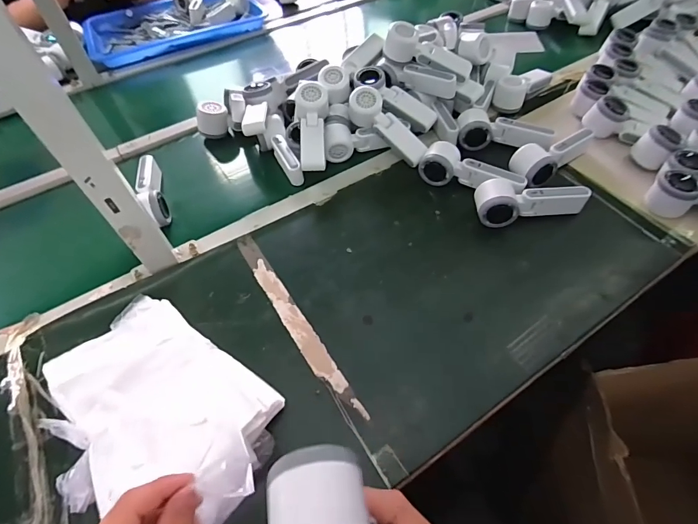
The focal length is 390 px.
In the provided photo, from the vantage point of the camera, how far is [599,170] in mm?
688

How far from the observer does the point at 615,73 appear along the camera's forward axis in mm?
721

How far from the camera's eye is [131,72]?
3.320 ft

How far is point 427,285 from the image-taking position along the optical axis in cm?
55.1

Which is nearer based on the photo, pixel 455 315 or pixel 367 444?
pixel 367 444

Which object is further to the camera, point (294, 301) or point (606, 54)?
point (606, 54)

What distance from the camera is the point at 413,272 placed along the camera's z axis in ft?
1.850

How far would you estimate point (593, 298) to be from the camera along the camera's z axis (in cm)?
51.3

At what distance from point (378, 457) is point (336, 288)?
0.220 meters

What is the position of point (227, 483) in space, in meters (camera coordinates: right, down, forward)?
(-0.087, 0.159, 0.289)

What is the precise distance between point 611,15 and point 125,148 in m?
1.155

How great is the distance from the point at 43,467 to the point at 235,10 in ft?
3.750

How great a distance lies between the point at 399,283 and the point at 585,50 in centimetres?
83.5

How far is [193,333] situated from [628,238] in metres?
0.612

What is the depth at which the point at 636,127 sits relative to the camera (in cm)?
66.6

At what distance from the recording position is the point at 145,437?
384 millimetres

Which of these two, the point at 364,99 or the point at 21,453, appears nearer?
the point at 21,453

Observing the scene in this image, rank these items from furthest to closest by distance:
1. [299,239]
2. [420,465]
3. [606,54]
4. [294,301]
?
[606,54] → [299,239] → [294,301] → [420,465]

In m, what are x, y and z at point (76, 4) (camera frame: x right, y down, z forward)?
(-0.763, -0.723, 1.101)

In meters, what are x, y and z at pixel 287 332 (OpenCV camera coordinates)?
(-0.079, 0.092, 0.514)

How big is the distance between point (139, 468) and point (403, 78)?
2.341 feet

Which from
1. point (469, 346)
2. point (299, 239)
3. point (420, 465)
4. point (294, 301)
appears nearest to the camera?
point (420, 465)

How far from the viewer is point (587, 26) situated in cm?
89.3
